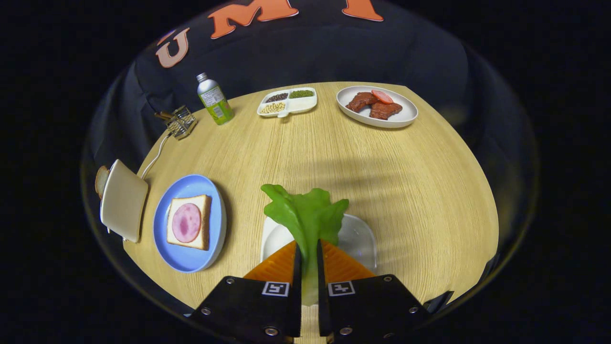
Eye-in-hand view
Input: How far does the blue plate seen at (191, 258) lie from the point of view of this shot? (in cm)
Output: The blue plate seen at (191, 258) sits about 17.6 cm away.
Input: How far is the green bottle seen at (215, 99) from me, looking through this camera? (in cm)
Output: I'd estimate 32.0 cm.
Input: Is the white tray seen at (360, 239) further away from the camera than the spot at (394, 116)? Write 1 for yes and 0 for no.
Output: 0
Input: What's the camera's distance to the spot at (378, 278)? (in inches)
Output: Somewhere near 2.5 in.
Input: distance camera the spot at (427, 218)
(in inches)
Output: That's 7.2 in.
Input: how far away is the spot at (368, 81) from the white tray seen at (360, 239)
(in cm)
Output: I get 66.3 cm.
